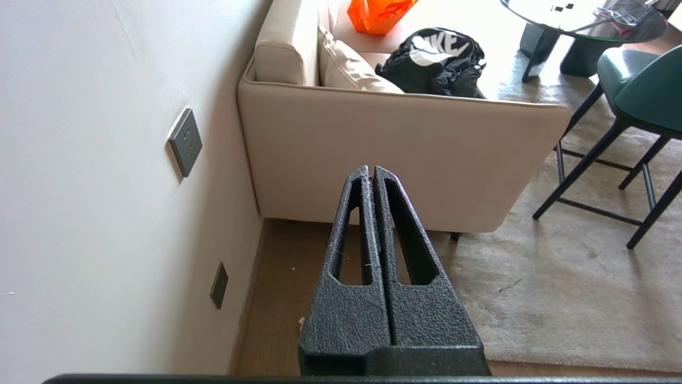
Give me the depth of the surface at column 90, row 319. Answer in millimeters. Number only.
383
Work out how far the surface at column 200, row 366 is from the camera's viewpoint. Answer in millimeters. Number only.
748
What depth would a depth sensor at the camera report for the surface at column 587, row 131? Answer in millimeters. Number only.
1909
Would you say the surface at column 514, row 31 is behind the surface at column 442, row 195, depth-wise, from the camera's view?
Yep
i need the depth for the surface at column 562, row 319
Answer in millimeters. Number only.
1203
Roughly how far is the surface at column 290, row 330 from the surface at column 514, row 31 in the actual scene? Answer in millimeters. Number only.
2861
